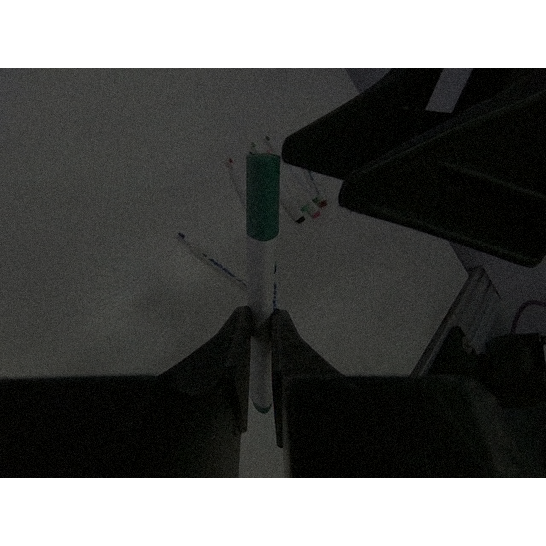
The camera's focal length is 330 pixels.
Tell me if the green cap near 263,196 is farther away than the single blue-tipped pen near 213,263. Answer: No
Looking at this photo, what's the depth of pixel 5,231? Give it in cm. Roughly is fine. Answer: It's roughly 26 centimetres from the lens.
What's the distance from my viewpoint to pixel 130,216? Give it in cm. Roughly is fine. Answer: Estimated at 32 centimetres.
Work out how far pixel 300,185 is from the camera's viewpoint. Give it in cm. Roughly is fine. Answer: Depth: 45 centimetres.
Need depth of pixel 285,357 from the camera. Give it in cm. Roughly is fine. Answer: I'd say 9 centimetres.
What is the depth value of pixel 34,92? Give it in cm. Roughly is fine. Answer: About 30 centimetres.
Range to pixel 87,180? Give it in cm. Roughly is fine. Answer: That's 31 centimetres.
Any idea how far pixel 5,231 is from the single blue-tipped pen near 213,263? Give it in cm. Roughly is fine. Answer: Best guess: 17 centimetres.
